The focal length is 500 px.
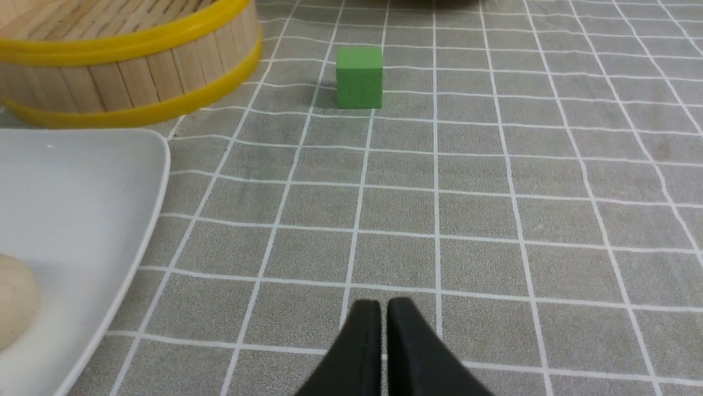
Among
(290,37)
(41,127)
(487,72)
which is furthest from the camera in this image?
(290,37)

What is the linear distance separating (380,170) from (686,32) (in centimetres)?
35.5

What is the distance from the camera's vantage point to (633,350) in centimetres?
24.1

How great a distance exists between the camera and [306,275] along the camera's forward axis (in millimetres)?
275

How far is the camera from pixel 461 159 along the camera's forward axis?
1.140 feet

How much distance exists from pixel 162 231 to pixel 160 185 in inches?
1.09

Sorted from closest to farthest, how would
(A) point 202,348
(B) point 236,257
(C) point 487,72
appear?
(A) point 202,348 < (B) point 236,257 < (C) point 487,72

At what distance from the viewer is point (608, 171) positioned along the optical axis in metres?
0.34

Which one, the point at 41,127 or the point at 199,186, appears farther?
the point at 41,127

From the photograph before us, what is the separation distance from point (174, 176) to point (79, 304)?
0.350 feet

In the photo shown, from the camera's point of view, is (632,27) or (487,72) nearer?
(487,72)

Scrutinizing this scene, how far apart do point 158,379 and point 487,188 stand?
22.0 centimetres

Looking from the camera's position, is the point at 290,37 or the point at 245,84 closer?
the point at 245,84

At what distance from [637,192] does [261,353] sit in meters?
0.25

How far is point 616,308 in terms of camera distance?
0.847 feet

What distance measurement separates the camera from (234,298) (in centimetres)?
26.4

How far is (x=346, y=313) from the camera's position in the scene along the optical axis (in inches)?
10.08

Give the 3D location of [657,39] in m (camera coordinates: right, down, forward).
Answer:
(0.276, -0.156, 0.467)

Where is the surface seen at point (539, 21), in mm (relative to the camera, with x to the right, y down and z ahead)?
(178, -186, 503)

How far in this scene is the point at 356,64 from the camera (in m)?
0.38

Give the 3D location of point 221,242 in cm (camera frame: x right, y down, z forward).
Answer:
(-8.3, 2.1, 29.3)

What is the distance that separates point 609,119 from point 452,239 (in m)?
0.18

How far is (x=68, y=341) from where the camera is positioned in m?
0.24
